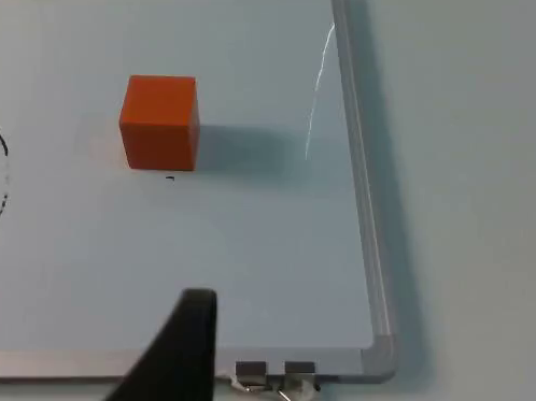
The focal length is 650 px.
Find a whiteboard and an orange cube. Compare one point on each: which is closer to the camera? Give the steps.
Whiteboard: pixel (12, 79), depth ≈ 56.0 cm
Orange cube: pixel (158, 120), depth ≈ 44.5 cm
Depths: 44.5 < 56.0
Answer: orange cube
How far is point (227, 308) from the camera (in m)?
0.415
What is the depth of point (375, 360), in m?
0.390
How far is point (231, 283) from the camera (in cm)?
42.5
